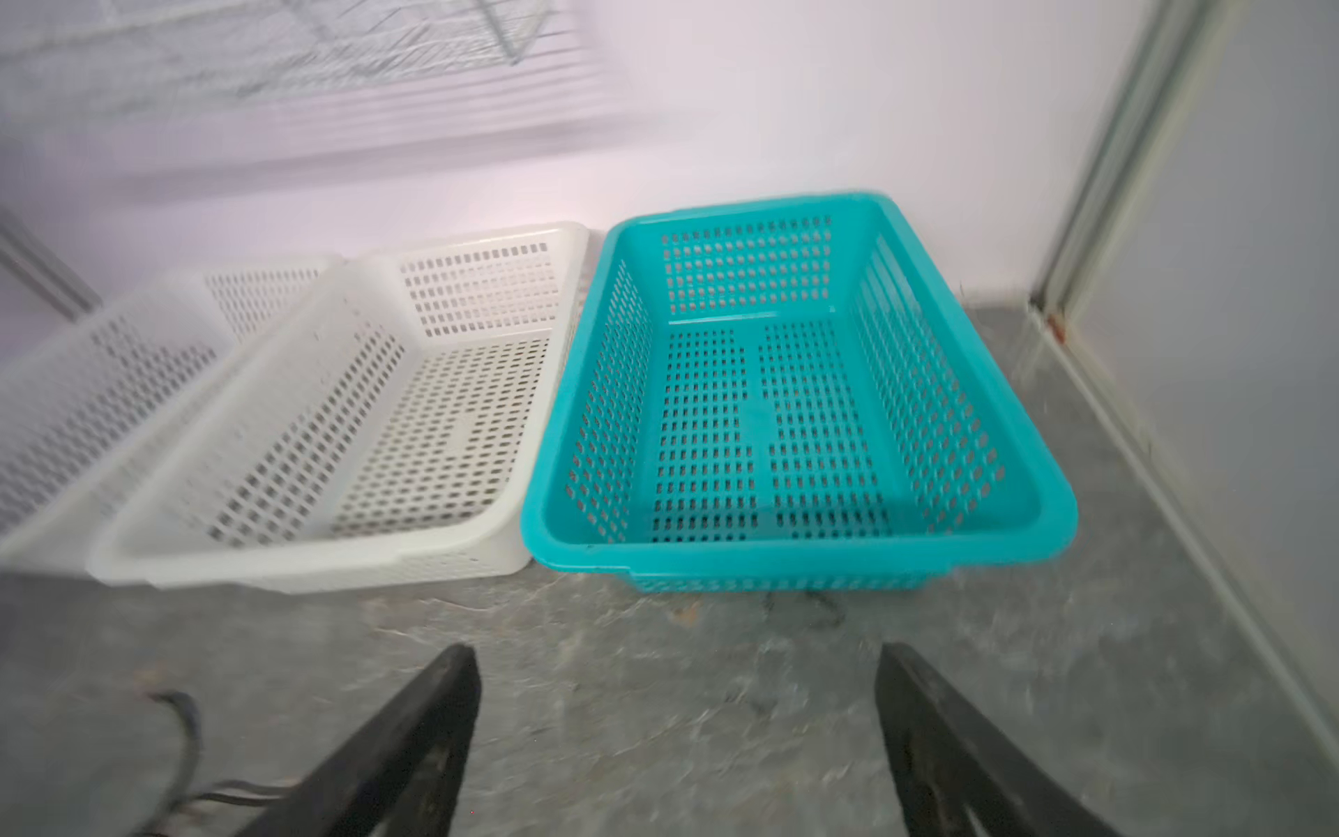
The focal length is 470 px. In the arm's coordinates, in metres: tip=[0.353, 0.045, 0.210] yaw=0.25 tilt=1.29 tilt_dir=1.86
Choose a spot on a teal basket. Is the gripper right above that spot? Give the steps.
Teal basket: at (792, 434)
Where the gripper would land: (734, 828)
Offset right in the picture ≈ 0.071 m
Offset up in the picture ≈ 0.227 m
Picture right, in the arm's axes = (cos(yaw), sin(yaw)) = (cos(0.25), sin(0.25)) = (0.969, 0.247)
Picture up, in the arm's axes = (-sin(yaw), cos(yaw)) = (-0.247, 0.969)
Move = offset right * picture right + offset up * picture up = 0.071 * (0.969, 0.247) + 0.227 * (-0.247, 0.969) = (0.013, 0.237) m
Target = tip + move = (0.353, 0.045) + (0.013, 0.237) = (0.366, 0.282) m
Length of the move = sqrt(0.013^2 + 0.237^2) = 0.237 m
Lined up (within 0.02 m)? 0.237 >= 0.02, so no
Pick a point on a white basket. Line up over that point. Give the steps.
White basket: at (346, 472)
Where the gripper would land: (734, 828)
Offset right in the picture ≈ -0.316 m
Offset up in the picture ≈ 0.231 m
Picture right, in the arm's axes = (cos(yaw), sin(yaw)) = (cos(0.25), sin(0.25)) = (0.969, 0.247)
Picture up, in the arm's axes = (-sin(yaw), cos(yaw)) = (-0.247, 0.969)
Move = offset right * picture right + offset up * picture up = -0.316 * (0.969, 0.247) + 0.231 * (-0.247, 0.969) = (-0.363, 0.146) m
Target = tip + move = (0.353, 0.045) + (-0.363, 0.146) = (-0.010, 0.191) m
Length of the move = sqrt((-0.363)^2 + 0.146^2) = 0.391 m
Already lined up (within 0.02 m)? 0.391 >= 0.02, so no
